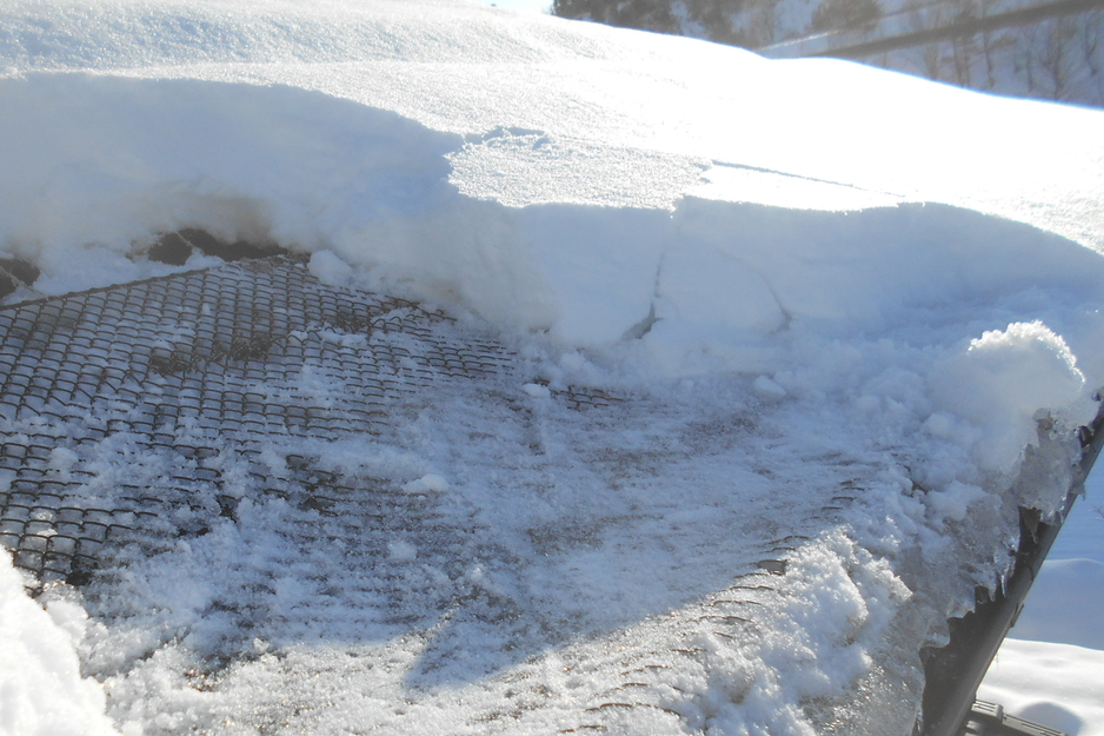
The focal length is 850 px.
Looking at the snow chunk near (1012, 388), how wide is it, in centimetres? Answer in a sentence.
The breadth of the snow chunk near (1012, 388) is about 35.0 cm.
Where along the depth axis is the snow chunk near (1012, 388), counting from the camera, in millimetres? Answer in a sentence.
The distance between the lens and the snow chunk near (1012, 388) is 1955 mm.
